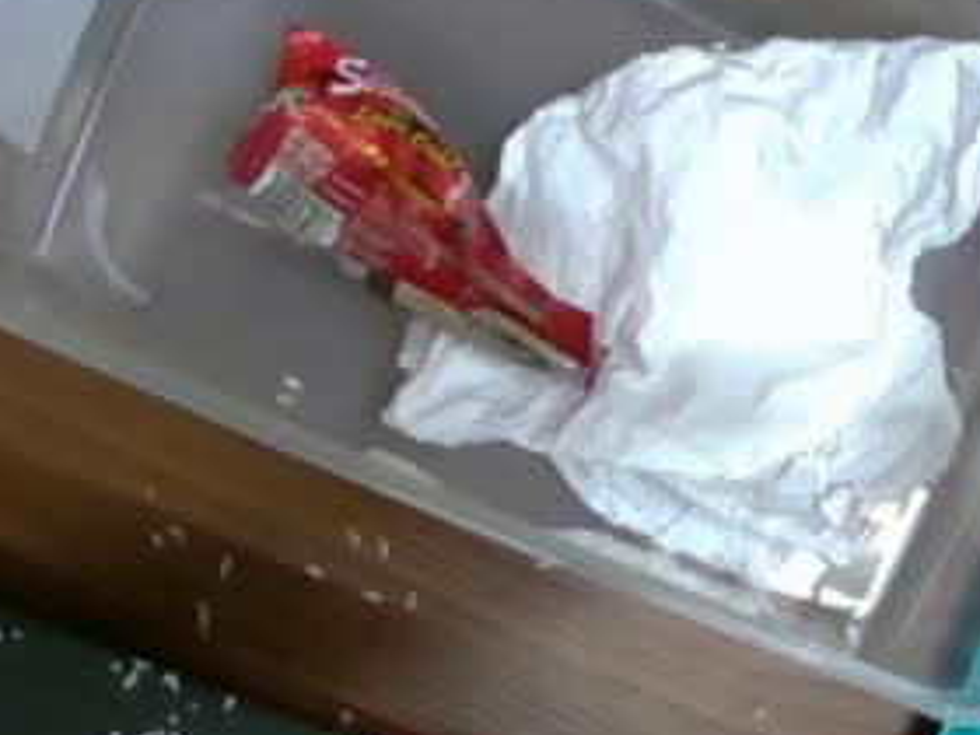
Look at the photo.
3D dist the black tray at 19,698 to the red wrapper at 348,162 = 7.8in.
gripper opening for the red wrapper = 1.7in.
